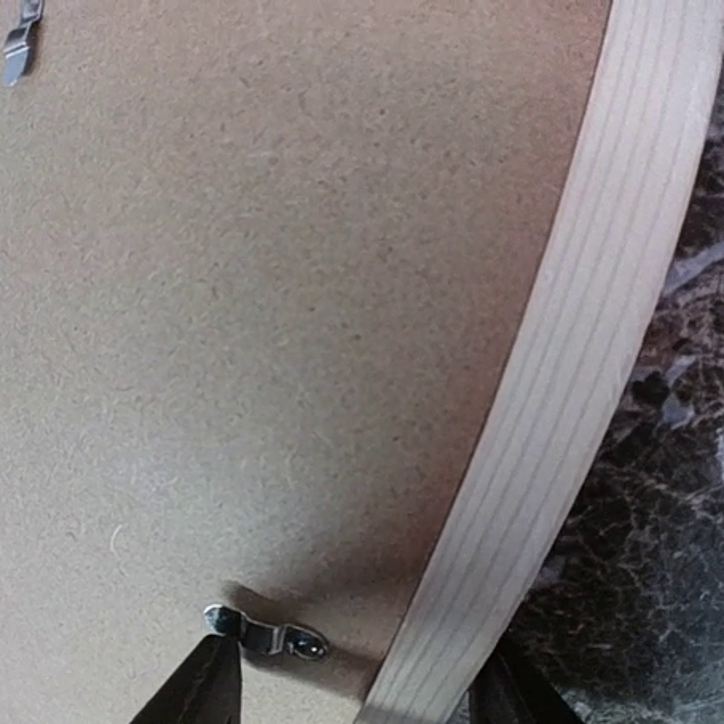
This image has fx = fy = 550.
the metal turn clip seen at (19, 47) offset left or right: 7 centimeters to the left
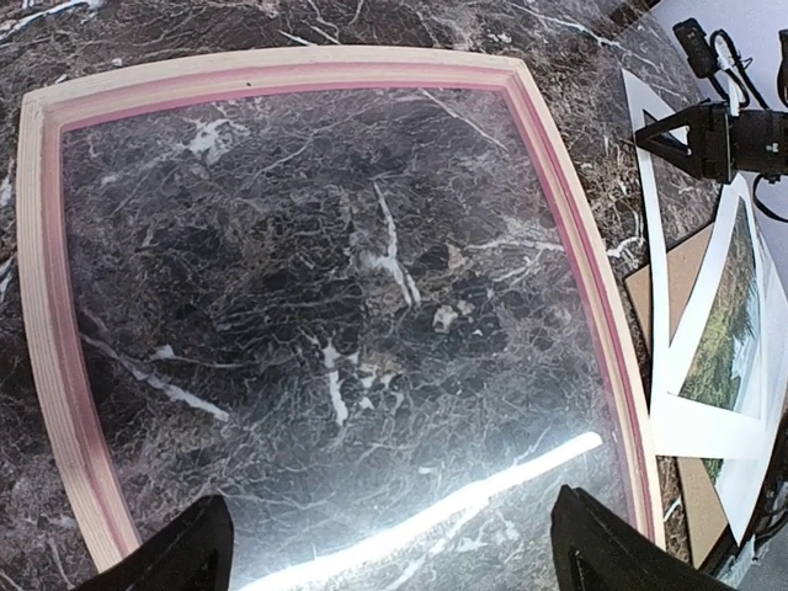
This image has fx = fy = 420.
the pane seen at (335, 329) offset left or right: 3 centimeters to the left
